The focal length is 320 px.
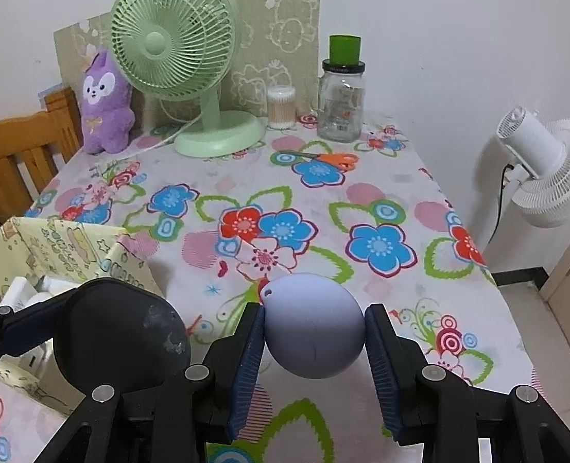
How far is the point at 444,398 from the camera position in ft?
0.206

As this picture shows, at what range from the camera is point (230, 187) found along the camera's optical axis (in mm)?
447

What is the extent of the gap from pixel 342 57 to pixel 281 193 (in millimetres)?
248

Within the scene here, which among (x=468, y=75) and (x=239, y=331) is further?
(x=468, y=75)

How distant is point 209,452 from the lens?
194mm

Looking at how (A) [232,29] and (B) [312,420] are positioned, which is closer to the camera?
(B) [312,420]

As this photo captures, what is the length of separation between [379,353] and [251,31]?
622 mm

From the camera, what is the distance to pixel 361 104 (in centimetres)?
50.1

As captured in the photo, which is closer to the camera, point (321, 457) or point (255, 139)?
point (321, 457)

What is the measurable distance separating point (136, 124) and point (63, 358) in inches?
26.15

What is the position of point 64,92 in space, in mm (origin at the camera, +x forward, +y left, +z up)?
(537, 504, 306)

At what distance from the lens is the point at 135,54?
0.373 m

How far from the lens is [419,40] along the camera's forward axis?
529 millimetres

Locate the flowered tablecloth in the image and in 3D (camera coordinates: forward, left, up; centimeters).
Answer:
[369, 210], at (39.5, -10.7, 2.7)

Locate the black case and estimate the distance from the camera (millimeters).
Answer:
[122,333], 116 millimeters

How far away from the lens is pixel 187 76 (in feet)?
1.306

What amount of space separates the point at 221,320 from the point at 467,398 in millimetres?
250

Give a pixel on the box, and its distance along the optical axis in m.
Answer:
[60, 241], 0.261 m

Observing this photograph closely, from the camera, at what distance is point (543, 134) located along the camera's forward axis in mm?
474

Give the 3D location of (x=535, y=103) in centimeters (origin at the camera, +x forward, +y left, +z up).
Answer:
(58.5, -64.4, 34.0)
